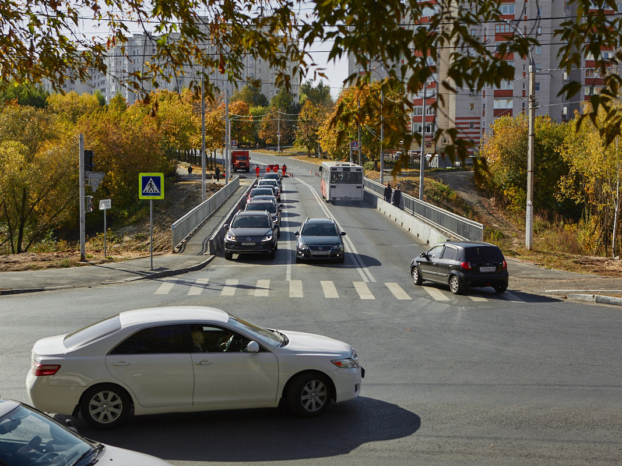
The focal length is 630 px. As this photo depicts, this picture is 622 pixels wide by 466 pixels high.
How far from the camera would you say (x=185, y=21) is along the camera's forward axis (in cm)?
869

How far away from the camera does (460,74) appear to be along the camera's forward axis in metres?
5.47

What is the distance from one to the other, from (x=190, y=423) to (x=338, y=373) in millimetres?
1930

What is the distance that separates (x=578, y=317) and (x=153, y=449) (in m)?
11.4

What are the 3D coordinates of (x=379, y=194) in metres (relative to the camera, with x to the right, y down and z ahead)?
(5.64, -3.18, 51.70)

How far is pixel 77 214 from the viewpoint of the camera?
49131 millimetres

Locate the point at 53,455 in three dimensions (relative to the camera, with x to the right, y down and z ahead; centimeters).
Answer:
(-183, 159, 448)

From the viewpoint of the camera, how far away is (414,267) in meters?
20.7

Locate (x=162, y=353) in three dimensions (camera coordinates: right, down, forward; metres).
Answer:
(-1.77, 1.44, 7.51)

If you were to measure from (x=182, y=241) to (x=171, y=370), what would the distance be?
74.3 feet

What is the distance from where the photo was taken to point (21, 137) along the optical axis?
148ft

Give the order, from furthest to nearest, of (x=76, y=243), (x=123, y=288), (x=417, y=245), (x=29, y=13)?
(x=76, y=243), (x=417, y=245), (x=123, y=288), (x=29, y=13)

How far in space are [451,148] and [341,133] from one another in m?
0.94

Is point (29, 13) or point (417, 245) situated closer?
point (29, 13)

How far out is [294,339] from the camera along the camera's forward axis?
8.44 meters

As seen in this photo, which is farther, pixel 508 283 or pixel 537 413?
pixel 508 283

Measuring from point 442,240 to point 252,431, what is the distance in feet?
75.5

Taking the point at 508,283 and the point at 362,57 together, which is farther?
the point at 508,283

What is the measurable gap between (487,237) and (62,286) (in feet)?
87.6

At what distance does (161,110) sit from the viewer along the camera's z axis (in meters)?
79.8

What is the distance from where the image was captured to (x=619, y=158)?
3477 cm

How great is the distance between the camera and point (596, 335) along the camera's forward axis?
1269cm

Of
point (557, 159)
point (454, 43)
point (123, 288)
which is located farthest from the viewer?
point (557, 159)
